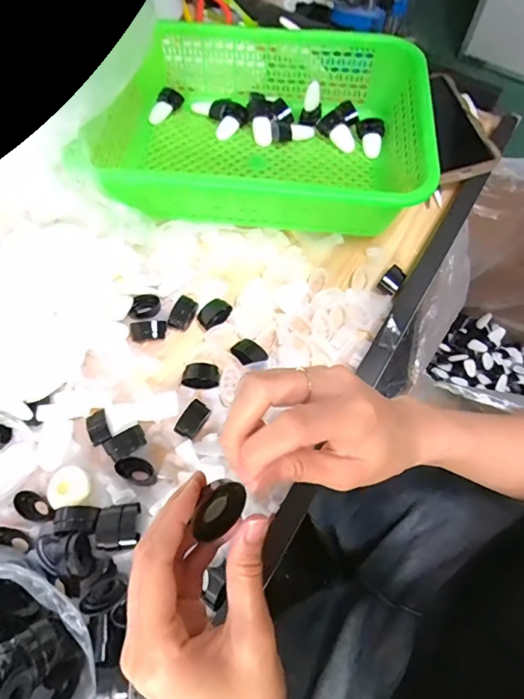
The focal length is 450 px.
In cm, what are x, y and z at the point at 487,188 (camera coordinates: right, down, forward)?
(29.7, -21.3, 58.8)

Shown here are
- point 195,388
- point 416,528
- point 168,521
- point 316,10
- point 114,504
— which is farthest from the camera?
point 316,10

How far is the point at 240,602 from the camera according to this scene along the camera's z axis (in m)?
0.21

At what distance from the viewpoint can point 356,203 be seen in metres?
0.42

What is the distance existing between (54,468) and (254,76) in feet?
1.70

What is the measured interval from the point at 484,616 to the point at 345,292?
31.1 centimetres

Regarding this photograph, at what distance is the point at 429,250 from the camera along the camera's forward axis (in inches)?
19.01

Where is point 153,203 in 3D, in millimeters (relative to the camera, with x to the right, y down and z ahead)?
(-106, -143, 436)

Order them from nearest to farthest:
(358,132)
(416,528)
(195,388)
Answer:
(195,388) → (416,528) → (358,132)

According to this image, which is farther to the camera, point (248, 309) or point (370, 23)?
point (370, 23)

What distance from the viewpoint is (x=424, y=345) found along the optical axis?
18.56 inches

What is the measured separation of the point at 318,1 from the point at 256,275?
47.88 inches

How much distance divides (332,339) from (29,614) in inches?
12.88

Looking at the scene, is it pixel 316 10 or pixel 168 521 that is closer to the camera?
pixel 168 521

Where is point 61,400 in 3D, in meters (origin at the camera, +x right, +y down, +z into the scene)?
(-0.176, 0.044, 0.391)

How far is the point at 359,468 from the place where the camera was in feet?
0.79

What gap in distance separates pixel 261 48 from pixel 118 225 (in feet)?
1.02

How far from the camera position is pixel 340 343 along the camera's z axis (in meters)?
0.43

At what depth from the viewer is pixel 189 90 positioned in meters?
0.59

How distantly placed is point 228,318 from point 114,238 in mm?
133

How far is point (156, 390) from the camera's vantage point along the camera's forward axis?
41.9cm

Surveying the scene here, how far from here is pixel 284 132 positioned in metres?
0.55

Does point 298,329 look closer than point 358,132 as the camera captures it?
Yes
